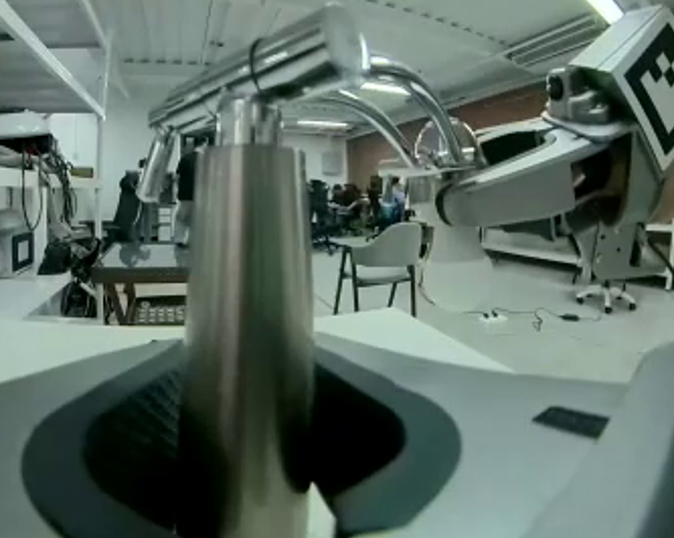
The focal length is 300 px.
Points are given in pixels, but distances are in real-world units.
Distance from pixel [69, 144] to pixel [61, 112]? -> Somewhere around 352.8 centimeters.
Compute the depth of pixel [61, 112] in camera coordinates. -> That's 101.0 centimeters.
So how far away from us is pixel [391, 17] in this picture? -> Approximately 246.7 centimeters.
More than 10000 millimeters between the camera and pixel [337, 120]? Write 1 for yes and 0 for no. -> 0
